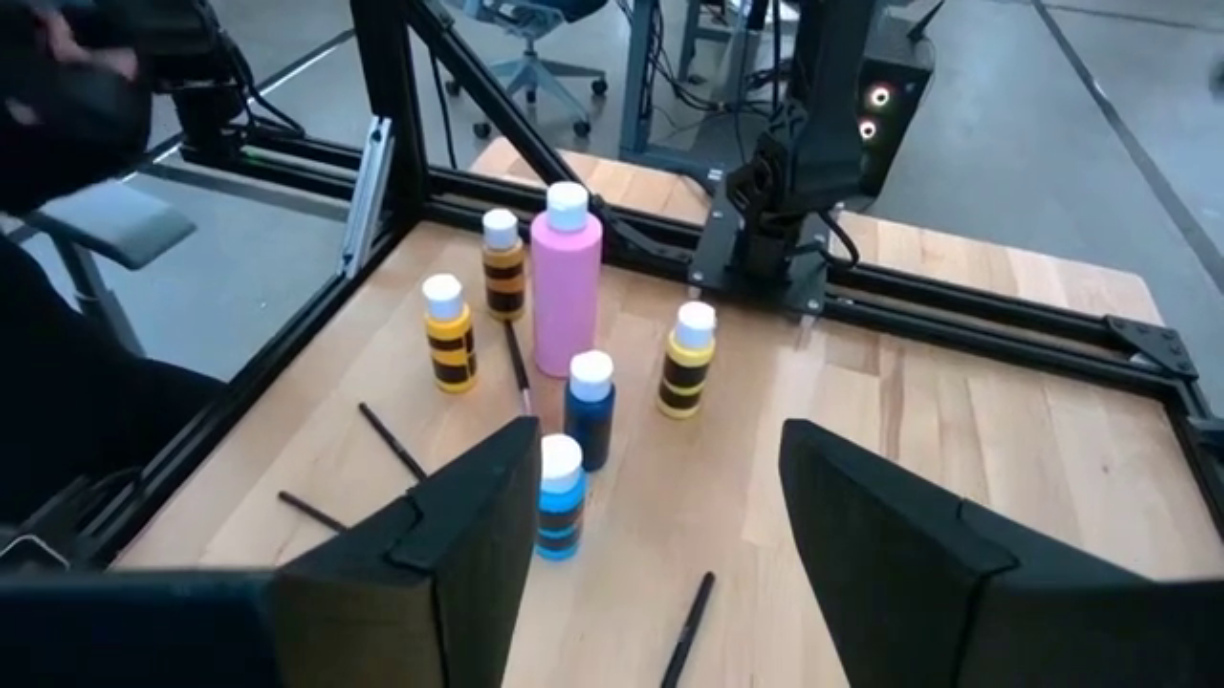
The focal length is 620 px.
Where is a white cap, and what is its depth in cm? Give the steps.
Pixel: (559, 446)
Edges: (562, 434), (562, 492)
Size in pixels = 492 - 434 = 58 px
Actual size ≈ 3.2 cm
Distance from the camera = focal length × actual size / size in pixels = 620 × 3.2 / 58 = 34.2 cm
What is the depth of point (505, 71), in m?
2.564
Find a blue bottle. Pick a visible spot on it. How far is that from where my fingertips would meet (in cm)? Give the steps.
Where the fingertips would meet: pixel (669, 444), depth ≈ 10.9 cm
Blue bottle: pixel (588, 390), depth ≈ 39.3 cm
Ahead = object depth - fingertip depth = 39.3 - 10.9 = 28.4 cm
Right of the fingertips ≈ -2.4 cm
Down from the fingertips ≈ 1.4 cm
Distance = √(ahead² + right² + down²) = √(28.4² + (-2.4)² + 1.4²) = 28.5 cm
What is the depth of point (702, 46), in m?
2.919
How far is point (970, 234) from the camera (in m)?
2.172
